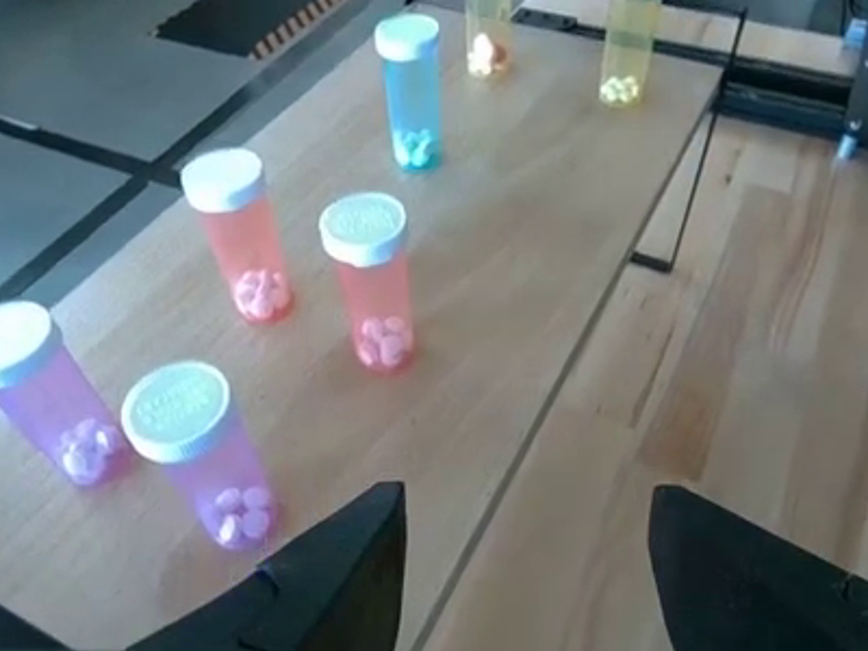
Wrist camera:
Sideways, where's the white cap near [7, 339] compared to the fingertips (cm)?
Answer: Left 13.5 cm
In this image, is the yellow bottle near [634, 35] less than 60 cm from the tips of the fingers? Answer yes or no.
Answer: Yes
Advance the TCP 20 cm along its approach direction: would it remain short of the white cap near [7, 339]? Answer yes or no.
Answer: No
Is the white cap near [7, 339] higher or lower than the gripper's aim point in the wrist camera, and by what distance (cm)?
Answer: Up 0.6 cm
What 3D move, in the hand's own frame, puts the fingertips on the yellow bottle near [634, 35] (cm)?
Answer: Right 6.3 cm; up 10.3 cm; forward 27.4 cm
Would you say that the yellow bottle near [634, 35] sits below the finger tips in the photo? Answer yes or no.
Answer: No
